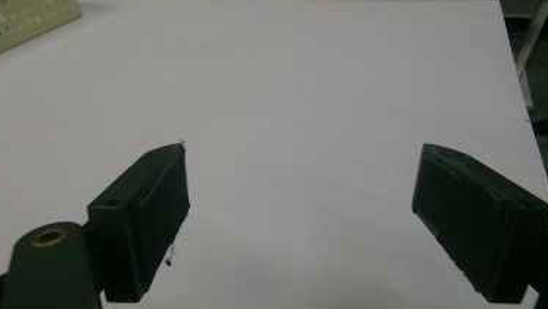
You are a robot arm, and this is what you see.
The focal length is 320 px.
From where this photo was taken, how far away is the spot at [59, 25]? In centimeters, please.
48.1
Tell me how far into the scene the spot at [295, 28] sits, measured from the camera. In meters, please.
0.388
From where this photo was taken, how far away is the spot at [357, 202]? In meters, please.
0.184
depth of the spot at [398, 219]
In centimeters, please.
17.3
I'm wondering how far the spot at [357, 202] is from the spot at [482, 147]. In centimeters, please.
9.6
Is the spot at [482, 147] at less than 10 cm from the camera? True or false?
false
